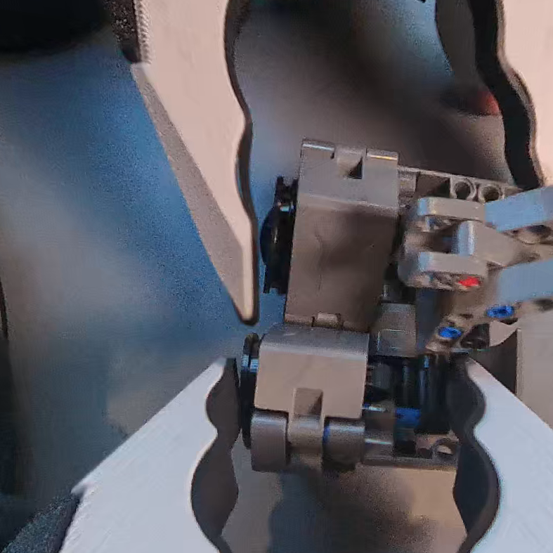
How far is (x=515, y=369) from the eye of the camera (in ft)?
0.492

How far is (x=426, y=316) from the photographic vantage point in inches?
5.30

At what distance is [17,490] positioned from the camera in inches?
7.89

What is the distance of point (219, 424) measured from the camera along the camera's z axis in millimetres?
110

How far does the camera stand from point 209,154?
0.489 feet

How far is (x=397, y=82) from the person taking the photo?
0.701ft

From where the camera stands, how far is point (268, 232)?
0.159 metres
